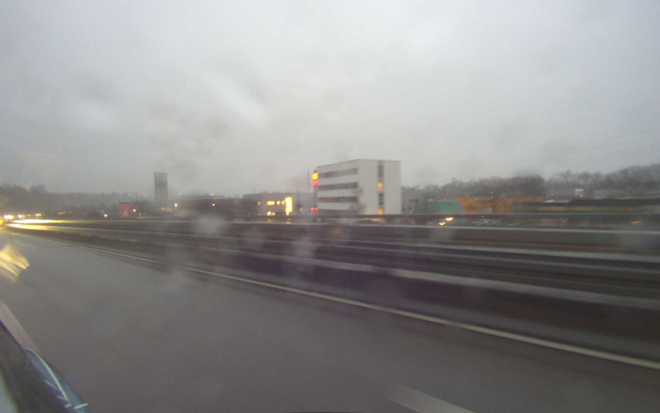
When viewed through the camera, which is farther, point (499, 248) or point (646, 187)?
point (646, 187)

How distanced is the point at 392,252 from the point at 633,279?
3.12 metres

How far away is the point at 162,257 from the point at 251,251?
4229 mm

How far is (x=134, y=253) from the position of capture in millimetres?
12146

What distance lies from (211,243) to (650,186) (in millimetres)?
39636

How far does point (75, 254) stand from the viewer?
1280 cm

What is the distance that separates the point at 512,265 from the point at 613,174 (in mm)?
39316

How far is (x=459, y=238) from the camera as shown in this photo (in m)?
5.48

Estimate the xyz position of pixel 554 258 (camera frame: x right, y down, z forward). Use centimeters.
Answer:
(337, 76, 503)

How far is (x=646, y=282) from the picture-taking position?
12.8ft

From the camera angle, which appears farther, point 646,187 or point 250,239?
point 646,187

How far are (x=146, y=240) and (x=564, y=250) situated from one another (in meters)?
13.0

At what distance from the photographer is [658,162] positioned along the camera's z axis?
99.7ft

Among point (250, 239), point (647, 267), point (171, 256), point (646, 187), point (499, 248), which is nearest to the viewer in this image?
point (647, 267)

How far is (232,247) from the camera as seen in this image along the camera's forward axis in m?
9.18

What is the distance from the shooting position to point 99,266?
9747mm

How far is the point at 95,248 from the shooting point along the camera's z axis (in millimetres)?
14935

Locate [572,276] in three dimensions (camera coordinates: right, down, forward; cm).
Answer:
(310, 87, 429)

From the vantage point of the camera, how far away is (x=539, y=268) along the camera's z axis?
4.59 meters

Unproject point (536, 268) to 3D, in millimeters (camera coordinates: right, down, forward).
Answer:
(2838, 826, 4610)

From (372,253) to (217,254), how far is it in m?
6.16

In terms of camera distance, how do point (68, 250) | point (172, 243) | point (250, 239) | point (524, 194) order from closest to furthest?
point (250, 239)
point (172, 243)
point (68, 250)
point (524, 194)

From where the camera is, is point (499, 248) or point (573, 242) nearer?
point (573, 242)
